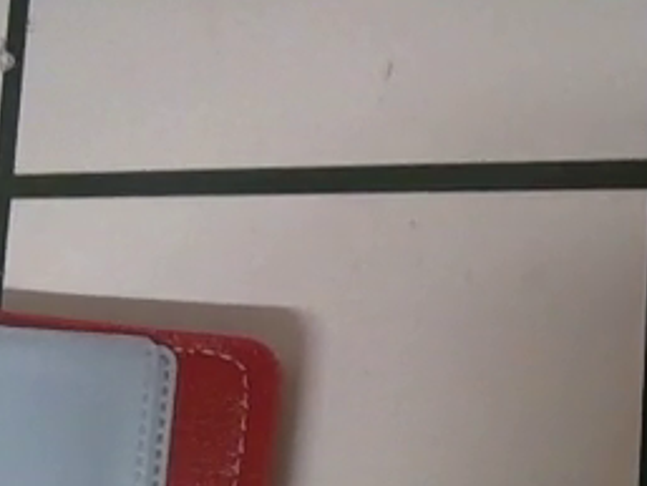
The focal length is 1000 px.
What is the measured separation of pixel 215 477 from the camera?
0.132 metres

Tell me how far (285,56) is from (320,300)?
0.036 meters

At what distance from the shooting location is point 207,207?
0.474 feet

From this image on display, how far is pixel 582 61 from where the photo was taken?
12.9 centimetres

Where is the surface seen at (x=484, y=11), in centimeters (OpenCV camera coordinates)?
(2.1, -3.0, 13.5)

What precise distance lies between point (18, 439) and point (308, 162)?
5.9 cm

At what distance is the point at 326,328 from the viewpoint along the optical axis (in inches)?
5.30

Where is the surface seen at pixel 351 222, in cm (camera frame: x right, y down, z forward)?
(0.4, -0.2, 13.6)

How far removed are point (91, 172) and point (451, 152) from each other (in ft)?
0.182

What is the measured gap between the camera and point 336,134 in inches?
5.49

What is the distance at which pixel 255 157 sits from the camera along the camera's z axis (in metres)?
0.143

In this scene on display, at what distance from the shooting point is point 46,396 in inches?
5.72

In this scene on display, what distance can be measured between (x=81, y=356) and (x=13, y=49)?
0.172 feet

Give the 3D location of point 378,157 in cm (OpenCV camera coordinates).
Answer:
(0.8, -1.1, 13.6)

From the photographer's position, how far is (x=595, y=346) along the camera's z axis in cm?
12.1

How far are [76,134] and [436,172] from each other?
0.057 m

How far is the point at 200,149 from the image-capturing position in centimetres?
14.7
